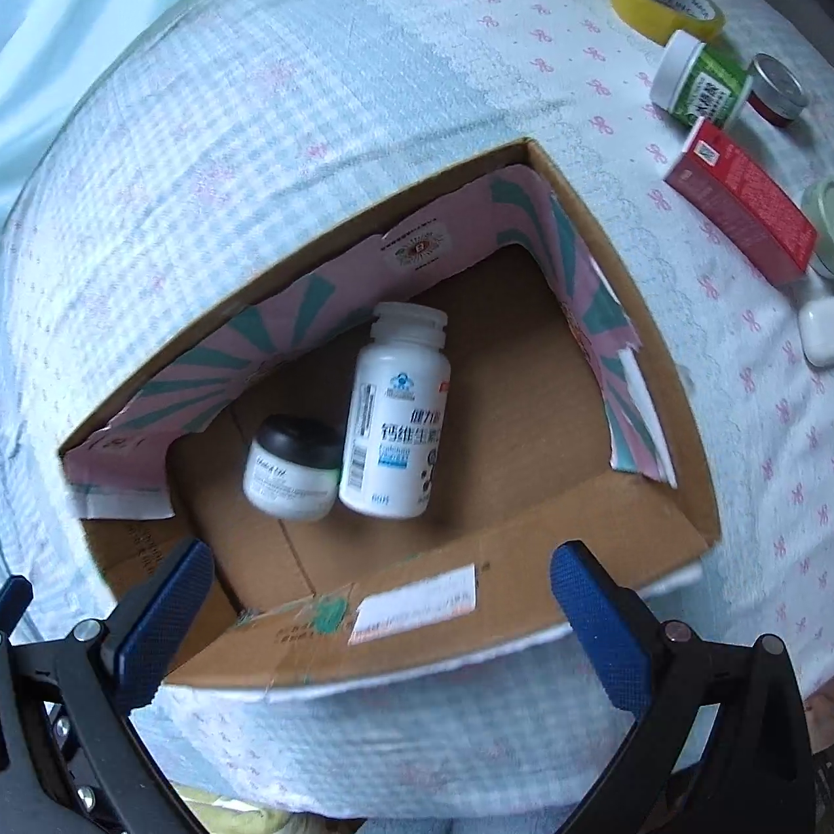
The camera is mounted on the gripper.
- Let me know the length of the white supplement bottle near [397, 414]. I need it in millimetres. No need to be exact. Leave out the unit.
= 104
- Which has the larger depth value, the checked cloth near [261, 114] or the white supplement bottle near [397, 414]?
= checked cloth
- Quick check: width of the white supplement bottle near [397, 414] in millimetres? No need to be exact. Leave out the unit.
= 46
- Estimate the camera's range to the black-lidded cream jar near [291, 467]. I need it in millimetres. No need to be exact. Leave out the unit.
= 200
